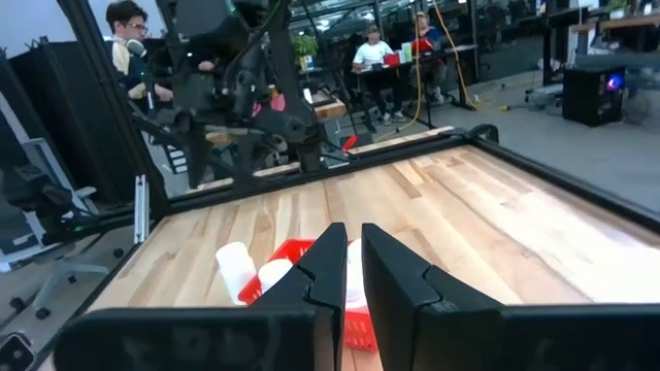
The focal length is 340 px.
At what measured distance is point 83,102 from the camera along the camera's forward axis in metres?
2.899

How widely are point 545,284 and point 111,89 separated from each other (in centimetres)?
78.5

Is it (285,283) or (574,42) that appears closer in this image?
(285,283)

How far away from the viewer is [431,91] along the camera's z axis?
15.871ft

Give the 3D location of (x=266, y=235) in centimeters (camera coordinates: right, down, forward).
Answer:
(-10.6, 8.9, 57.8)

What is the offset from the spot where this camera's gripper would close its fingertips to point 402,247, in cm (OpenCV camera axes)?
(0.8, -0.2, -2.4)

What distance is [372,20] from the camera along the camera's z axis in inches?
175.76

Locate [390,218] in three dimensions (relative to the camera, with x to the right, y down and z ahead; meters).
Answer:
(0.099, 0.057, 0.540)

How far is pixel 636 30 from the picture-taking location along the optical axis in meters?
2.936

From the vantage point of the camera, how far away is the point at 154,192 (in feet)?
2.452

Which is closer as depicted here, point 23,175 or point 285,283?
point 285,283

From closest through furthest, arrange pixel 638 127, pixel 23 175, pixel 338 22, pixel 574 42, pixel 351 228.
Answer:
pixel 351 228, pixel 23 175, pixel 638 127, pixel 574 42, pixel 338 22

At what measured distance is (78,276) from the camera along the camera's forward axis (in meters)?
2.323

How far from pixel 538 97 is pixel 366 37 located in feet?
7.375

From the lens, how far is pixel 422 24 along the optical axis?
4369 millimetres

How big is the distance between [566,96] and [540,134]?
0.569 meters

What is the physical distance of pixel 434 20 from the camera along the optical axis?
4.484 m

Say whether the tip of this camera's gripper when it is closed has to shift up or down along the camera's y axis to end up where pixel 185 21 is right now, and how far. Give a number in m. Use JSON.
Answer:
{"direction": "up", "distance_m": 0.186}

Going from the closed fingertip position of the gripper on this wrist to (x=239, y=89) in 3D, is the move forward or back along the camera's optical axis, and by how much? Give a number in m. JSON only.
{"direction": "forward", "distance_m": 0.284}

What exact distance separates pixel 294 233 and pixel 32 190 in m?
0.610

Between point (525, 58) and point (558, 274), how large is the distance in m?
5.801

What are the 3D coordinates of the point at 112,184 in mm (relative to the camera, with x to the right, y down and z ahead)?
(-1973, 14, 3053)

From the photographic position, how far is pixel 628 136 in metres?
2.798

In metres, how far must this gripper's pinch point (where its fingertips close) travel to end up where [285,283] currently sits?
0.047

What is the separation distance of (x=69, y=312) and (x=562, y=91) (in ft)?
15.181

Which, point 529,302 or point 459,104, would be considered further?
point 459,104

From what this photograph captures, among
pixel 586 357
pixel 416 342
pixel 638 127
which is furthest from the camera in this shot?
pixel 638 127
